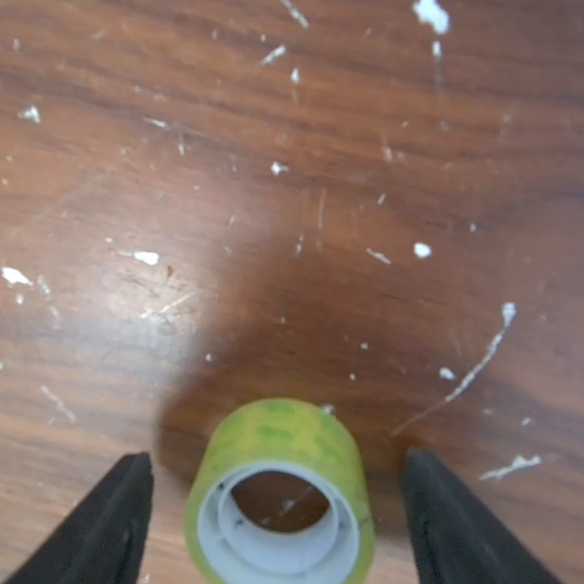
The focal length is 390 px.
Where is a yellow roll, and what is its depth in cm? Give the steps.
Pixel: (279, 436)
Edge pixels: (188, 499), (368, 499)
Span in pixels = 368 - 188 = 180 px
Physical span ≈ 4.1 cm
Depth = focal length × physical span / span in pixels = 390 × 4.1 / 180 = 8.9 cm
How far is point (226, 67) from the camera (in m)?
0.087
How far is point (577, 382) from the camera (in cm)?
9.2
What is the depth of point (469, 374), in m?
0.094
